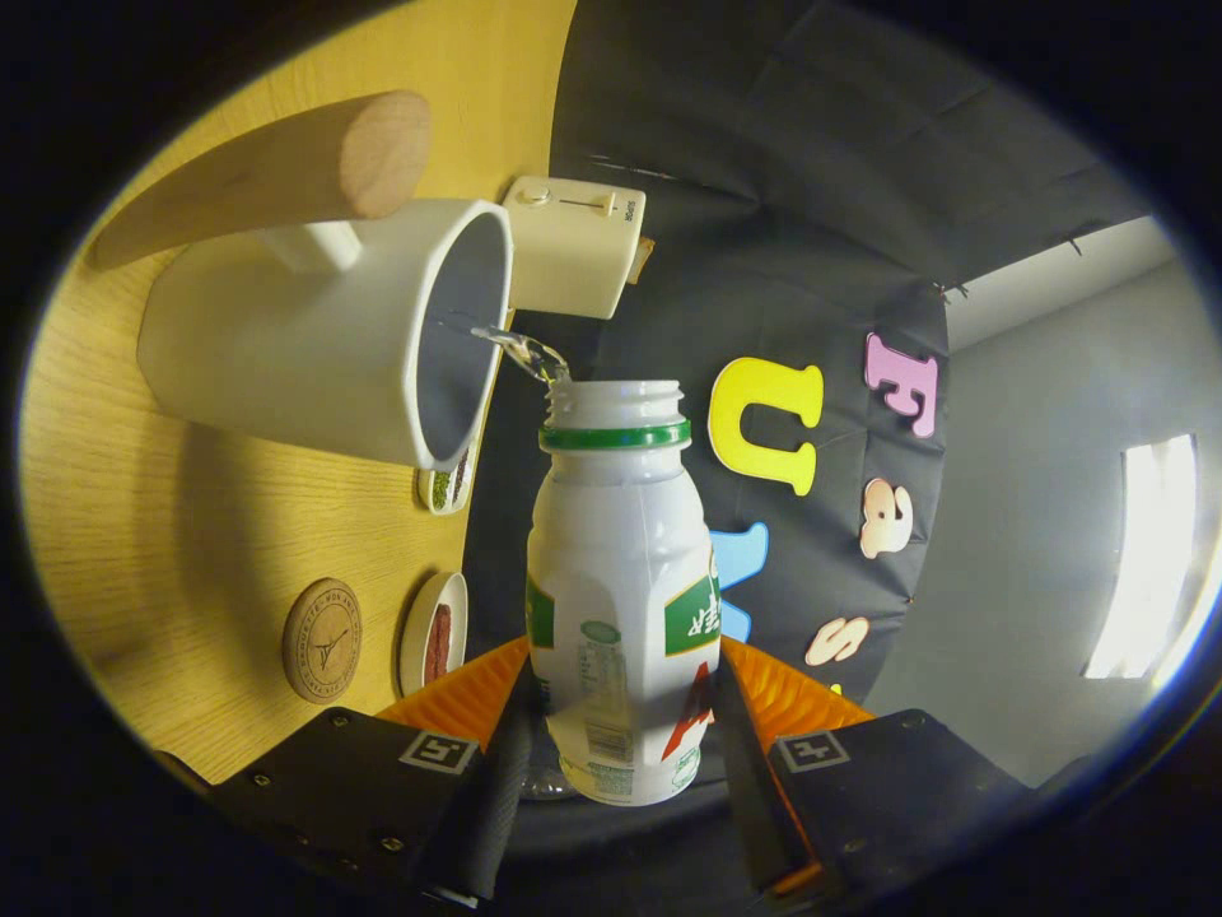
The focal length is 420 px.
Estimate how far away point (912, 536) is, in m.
1.102
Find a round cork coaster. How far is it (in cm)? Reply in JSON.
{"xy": [323, 619], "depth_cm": 20.4}
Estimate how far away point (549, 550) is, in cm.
10.1
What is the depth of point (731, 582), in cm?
93.4
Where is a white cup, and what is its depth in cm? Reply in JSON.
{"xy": [295, 352], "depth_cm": 7.8}
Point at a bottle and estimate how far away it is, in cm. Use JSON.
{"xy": [624, 622], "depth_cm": 9.5}
